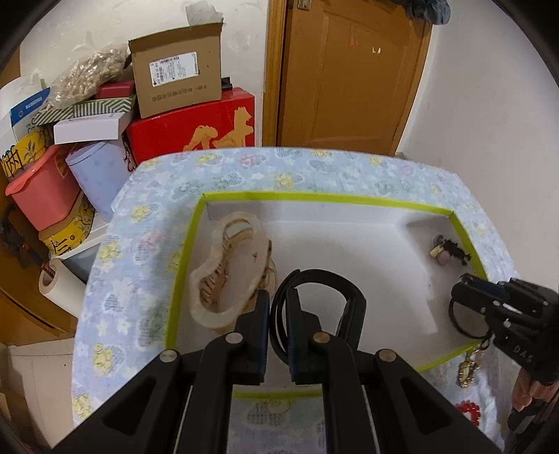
1. Estimate the distance between the camera and the point at (325, 374). I need it in centimeters. Leave out the unit.
6.3
2. Estimate the distance between the camera and the point at (306, 383). I need it in centimeters. Leave out the unit.
6.5
3. Estimate the distance between the camera and the point at (164, 148). I need it in centimeters. Leave out the unit.
54.1
